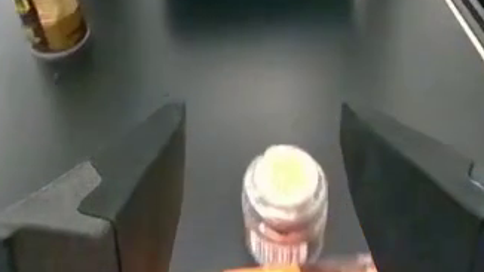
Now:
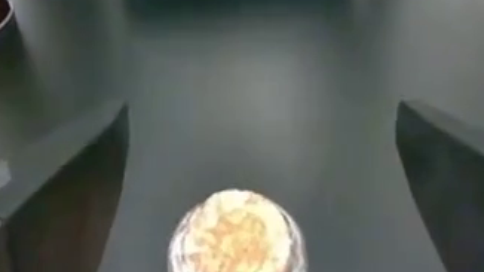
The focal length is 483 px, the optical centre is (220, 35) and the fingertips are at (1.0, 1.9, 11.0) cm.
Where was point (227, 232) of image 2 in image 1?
[281, 168]
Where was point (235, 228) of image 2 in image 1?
[286, 165]
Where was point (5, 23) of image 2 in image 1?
[86, 39]
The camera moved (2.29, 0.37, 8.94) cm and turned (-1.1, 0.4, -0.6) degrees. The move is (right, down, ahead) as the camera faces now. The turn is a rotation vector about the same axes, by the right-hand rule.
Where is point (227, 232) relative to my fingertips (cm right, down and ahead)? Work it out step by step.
In image 1: (281, 168)
Lens distortion: small
With the camera's turn undone = (281, 168) rotated by (1.1, -0.4, 0.6) degrees = (276, 159)
Shift in y = 159 - 232 = -73 px
Pixels from centre = 159 - 35 = 124 px
Depth = (focal length · move down - pixels from centre · move ahead) / shift = (483 · 0.37 - 124 · 8.94) / (-73) = (178.71 - 1108.56) / (-73) = -929.85 / (-73) = 12.7 cm
Right of the camera = (x - centre x) · depth / focal length = (227 - 220) · 12.7 / 483 = 0.2 cm
Down from the camera = (y - centre y) · depth / focal length = (232 - 35) · 12.7 / 483 = 5.2 cm
Offset = (right, down, depth) - fingertips = (0.2, 5.2, 12.7) - (1.0, 1.9, 11.0) = (-0.8, 3.3, 1.7) cm
Would the fingertips close on that exact spot? no
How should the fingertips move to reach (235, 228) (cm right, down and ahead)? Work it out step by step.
In image 1: (286, 165)
Lens distortion: small
With the camera's turn undone = (286, 165) rotated by (1.1, -0.4, 0.6) degrees = (281, 156)
Shift in y = 156 - 228 = -72 px
Pixels from centre = 156 - 35 = 121 px
Depth = (focal length · move down - pixels from centre · move ahead) / shift = (483 · 0.37 - 121 · 8.94) / (-72) = (178.71 - 1081.74) / (-72) = -903.03 / (-72) = 12.5 cm
Right of the camera = (x - centre x) · depth / focal length = (235 - 220) · 12.5 / 483 = 0.4 cm
Down from the camera = (y - centre y) · depth / focal length = (228 - 35) · 12.5 / 483 = 5.0 cm
Offset = (right, down, depth) - fingertips = (0.4, 5.0, 12.5) - (1.0, 1.9, 11.0) = (-0.6, 3.1, 1.5) cm
Would the fingertips close on that exact spot? no
